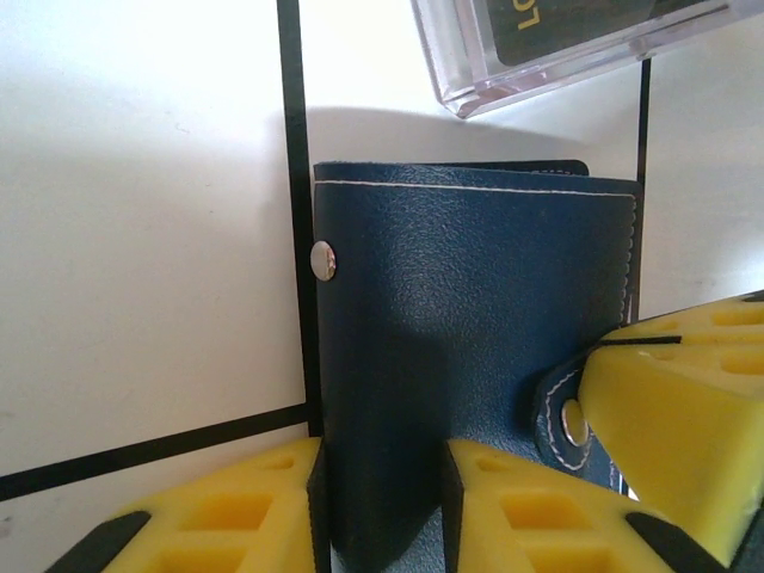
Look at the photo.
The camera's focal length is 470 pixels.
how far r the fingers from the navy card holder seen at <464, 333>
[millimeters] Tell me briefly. Measured from the fingertips, the navy card holder seen at <464, 333> is 31 millimeters away.
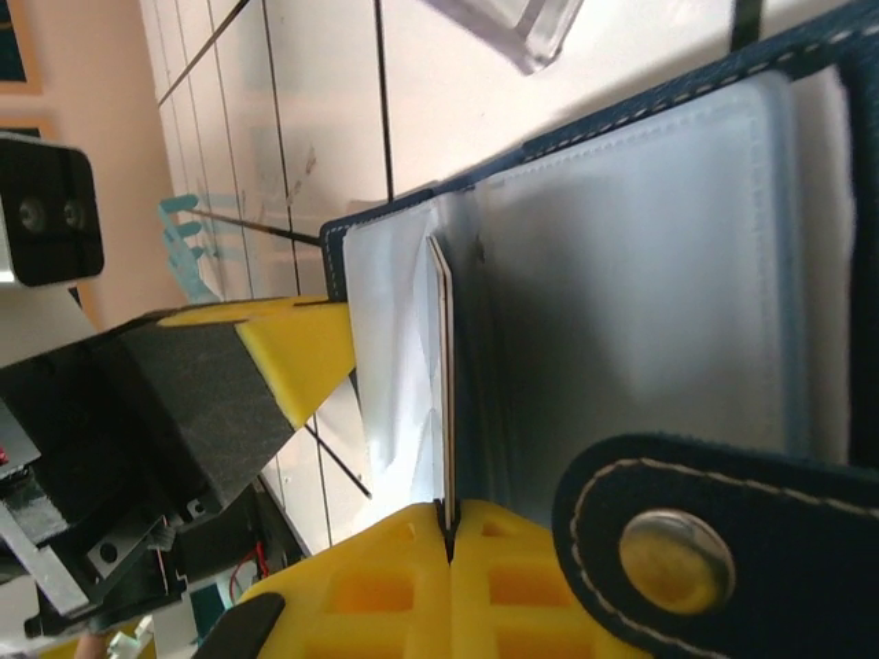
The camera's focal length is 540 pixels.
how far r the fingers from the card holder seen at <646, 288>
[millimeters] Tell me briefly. Measured from the fingertips, the card holder seen at <646, 288> is 52 millimeters away.
